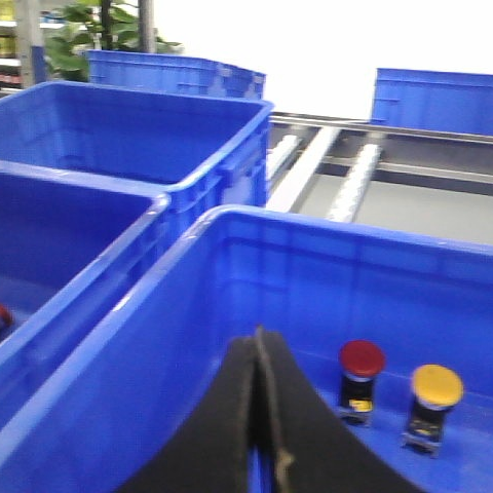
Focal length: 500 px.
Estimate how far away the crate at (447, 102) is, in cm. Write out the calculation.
Physical size ≈ 10.5 cm
Edge pixels: (457, 131), (462, 73)
Apparent size = √((462 − 457)² + (131 − 73)²) = 58 px
Distance = focal length × physical size / apparent size = 500 × 10.5 / 58 = 90.5 cm
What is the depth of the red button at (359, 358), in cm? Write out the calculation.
Physical size ≈ 3.5 cm
Edge pixels: (339, 358), (384, 358)
Apparent size = 384 − 339 = 45 px
Distance = focal length × physical size / apparent size = 500 × 3.5 / 45 = 38.9 cm
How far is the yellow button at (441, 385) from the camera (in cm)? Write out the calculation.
Physical size ≈ 3.5 cm
Edge pixels: (412, 385), (462, 385)
Apparent size = 462 − 412 = 50 px
Distance = focal length × physical size / apparent size = 500 × 3.5 / 50 = 35.0 cm
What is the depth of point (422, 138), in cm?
95.9
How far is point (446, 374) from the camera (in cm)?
37.5
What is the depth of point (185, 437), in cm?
7.5
